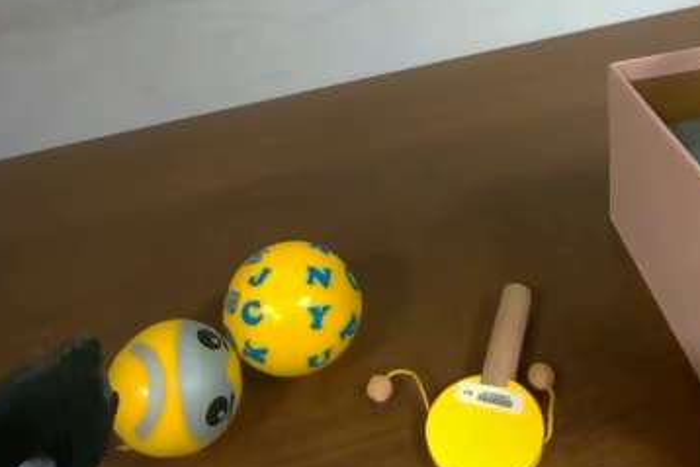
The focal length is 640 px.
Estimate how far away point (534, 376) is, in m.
0.285
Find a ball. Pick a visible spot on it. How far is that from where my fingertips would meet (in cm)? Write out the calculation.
Where the fingertips would meet: pixel (412, 366), depth ≈ 9.5 cm
Ball: pixel (292, 297), depth ≈ 28.1 cm
Forward = object depth - fingertip depth = 28.1 - 9.5 = 18.6 cm
Right of the fingertips ≈ -5.5 cm
Down from the fingertips ≈ 3.5 cm
Straight-line distance = √(forward² + right² + down²) = √(18.6² + (-5.5)² + 3.5²) = 19.7 cm
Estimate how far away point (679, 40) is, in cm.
59.1
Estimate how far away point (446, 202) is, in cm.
42.5
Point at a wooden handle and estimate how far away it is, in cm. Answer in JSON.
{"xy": [515, 305], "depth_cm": 31.3}
